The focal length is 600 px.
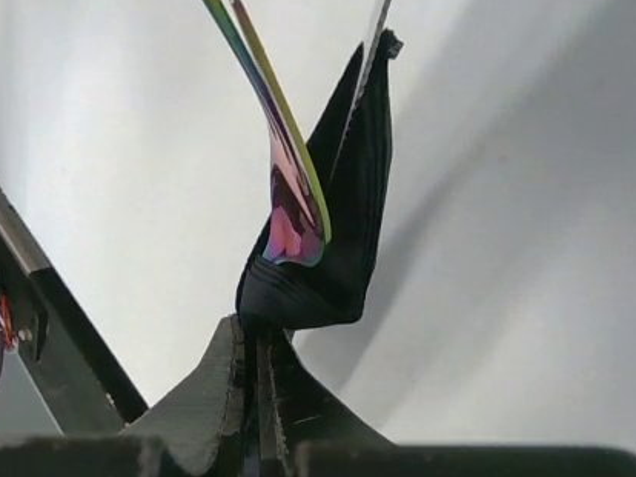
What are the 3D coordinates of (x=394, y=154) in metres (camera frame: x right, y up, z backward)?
(0.027, 0.030, -0.223)

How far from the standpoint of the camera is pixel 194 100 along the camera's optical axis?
29.6 cm

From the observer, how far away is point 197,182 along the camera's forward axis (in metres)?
0.310

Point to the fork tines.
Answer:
(275, 119)

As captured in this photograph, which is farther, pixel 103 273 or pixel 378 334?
pixel 103 273

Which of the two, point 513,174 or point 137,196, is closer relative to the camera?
point 513,174

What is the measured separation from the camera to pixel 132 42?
0.324m

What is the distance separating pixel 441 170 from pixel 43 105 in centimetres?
32.5

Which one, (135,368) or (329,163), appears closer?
(329,163)

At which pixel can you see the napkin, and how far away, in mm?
[358, 182], 121 mm

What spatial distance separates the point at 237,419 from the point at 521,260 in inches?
5.47

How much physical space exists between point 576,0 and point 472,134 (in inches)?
1.85

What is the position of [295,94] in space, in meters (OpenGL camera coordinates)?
(-0.010, 0.059, -0.250)

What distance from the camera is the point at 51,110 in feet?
1.353

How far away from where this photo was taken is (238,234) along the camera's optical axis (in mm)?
295

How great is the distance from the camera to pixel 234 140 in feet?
0.925

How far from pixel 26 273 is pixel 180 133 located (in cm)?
27.8

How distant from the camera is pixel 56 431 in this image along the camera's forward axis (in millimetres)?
552

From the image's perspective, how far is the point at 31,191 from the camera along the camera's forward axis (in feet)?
1.550
